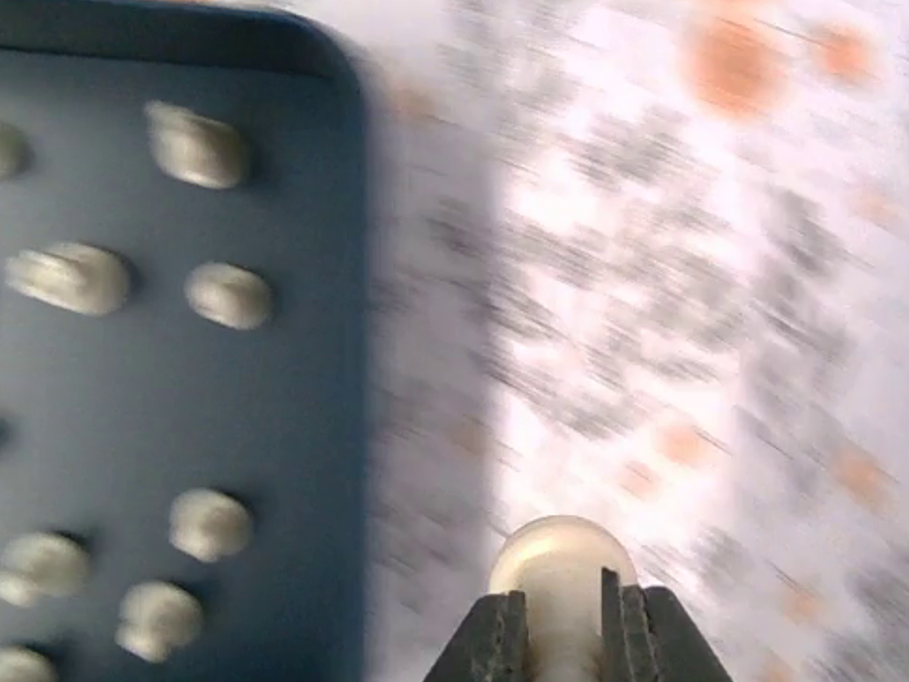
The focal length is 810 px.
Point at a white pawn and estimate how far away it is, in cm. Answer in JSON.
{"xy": [197, 145], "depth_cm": 20.6}
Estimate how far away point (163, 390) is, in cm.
21.8
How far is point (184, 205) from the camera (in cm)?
21.6
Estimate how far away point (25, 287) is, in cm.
20.9
